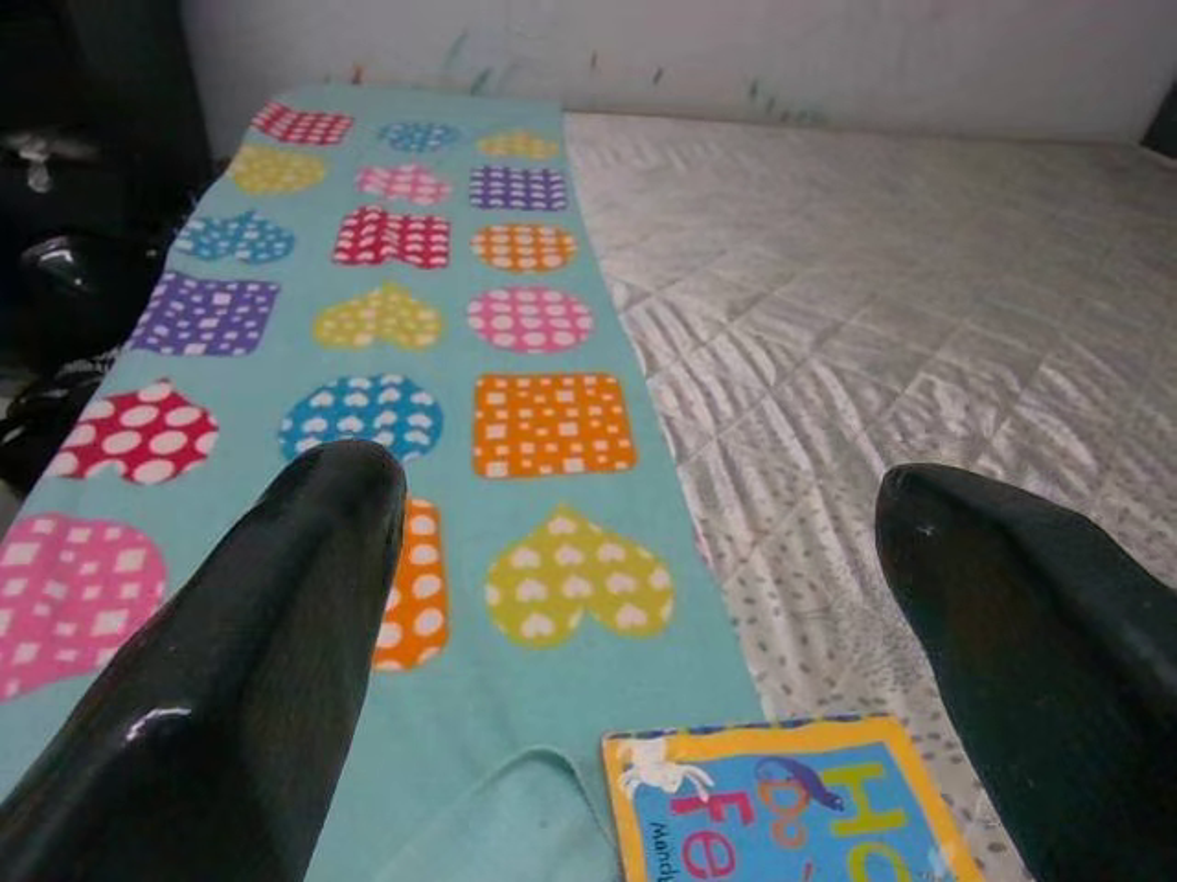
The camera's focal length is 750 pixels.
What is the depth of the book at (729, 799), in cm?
41.9
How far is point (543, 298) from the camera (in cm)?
81.0
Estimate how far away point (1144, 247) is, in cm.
112.7
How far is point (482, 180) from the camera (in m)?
1.028
